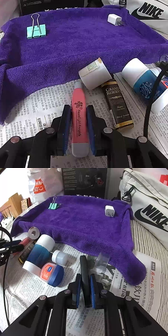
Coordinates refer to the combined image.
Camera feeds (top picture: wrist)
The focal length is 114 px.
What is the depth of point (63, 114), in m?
0.100
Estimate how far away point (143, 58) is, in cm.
17.0
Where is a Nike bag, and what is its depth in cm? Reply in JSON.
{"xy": [141, 1], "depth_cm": 25.4}
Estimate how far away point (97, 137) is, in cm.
7.0
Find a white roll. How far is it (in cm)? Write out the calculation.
Pixel: (95, 74)
Endpoints: (82, 81), (106, 67)
Span in pixels = √((106 - 82)² + (81 - 67)²) = 28 px
Real span ≈ 3.1 cm
Distance = focal length × real span / span in pixels = 114 × 3.1 / 28 = 12.6 cm
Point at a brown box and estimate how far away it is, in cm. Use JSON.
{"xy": [118, 105], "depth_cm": 12.4}
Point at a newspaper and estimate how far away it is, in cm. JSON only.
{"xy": [24, 118], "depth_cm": 11.8}
